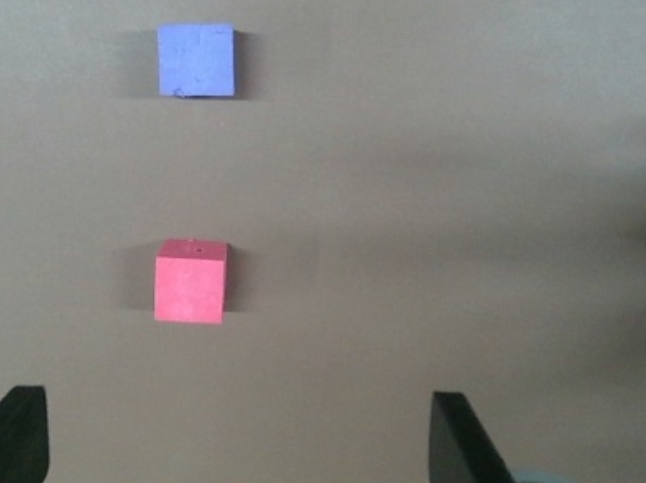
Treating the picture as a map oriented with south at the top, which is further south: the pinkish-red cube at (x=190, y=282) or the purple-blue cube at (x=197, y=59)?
the purple-blue cube
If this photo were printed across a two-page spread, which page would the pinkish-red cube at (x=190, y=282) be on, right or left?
left
